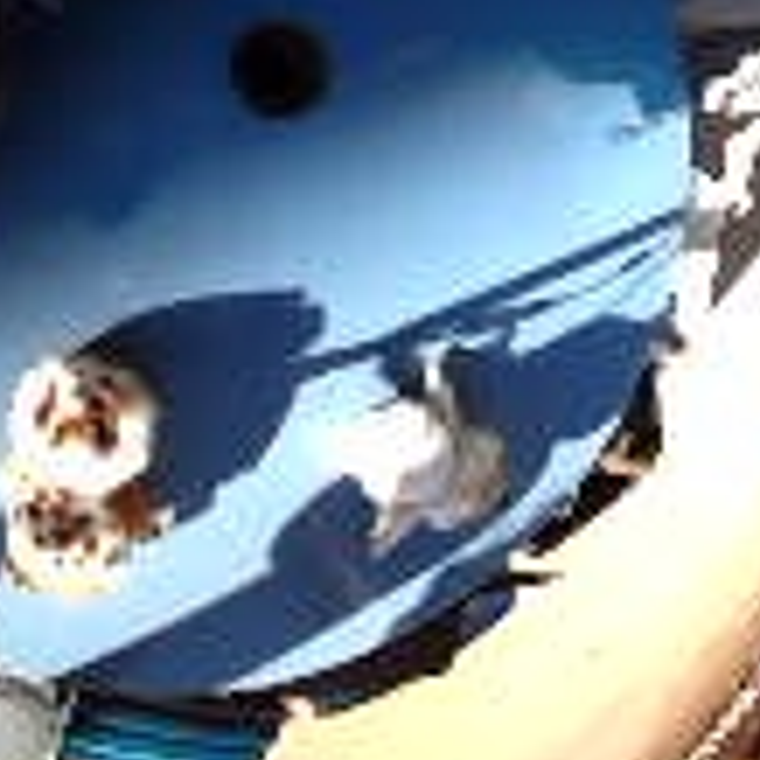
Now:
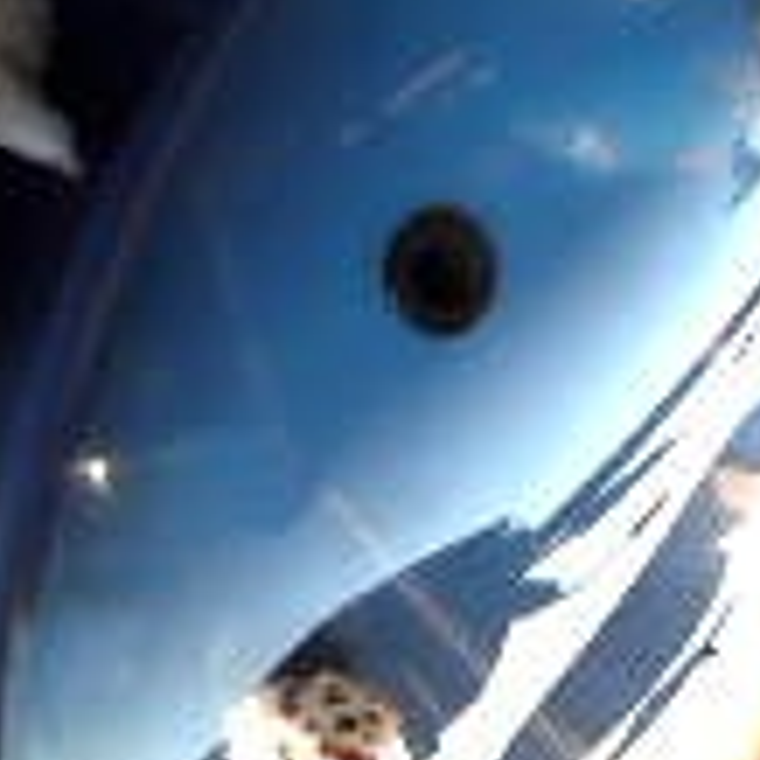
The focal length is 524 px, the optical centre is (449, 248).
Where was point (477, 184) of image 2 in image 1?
[324, 12]
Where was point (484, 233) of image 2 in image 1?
[322, 51]
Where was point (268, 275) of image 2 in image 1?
[142, 37]
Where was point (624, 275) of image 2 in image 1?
[452, 126]
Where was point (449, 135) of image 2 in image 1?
out of view
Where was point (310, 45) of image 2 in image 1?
out of view
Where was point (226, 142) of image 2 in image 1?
out of view
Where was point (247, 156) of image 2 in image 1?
out of view
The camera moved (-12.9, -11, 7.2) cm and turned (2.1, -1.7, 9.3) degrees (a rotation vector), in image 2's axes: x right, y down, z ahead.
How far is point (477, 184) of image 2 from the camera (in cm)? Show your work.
Match in image 1: (324, 12)
Lens distortion: too large to triangulate
Depth ~ 31.3 cm
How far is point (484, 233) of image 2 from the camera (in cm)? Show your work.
Match in image 1: (322, 51)
Lens distortion: too large to triangulate
Depth ~ 30.9 cm
